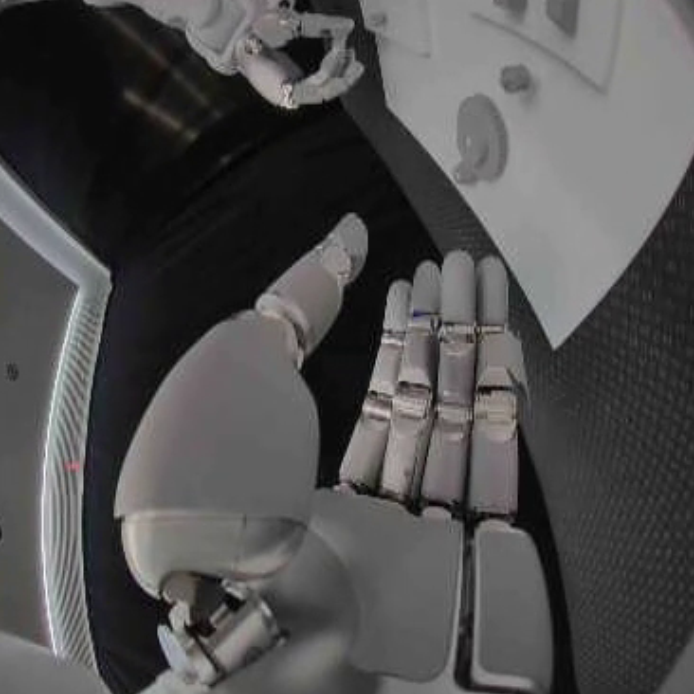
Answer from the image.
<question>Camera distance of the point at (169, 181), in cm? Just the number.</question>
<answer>134.7</answer>
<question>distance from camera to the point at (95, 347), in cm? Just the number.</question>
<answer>126.4</answer>
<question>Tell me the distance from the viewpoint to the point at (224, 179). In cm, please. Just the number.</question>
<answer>149.0</answer>
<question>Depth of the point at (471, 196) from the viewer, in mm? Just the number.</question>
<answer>256</answer>
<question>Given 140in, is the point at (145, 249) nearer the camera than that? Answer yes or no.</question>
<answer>Yes</answer>
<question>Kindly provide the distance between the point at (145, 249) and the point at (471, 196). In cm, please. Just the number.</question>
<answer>215.2</answer>
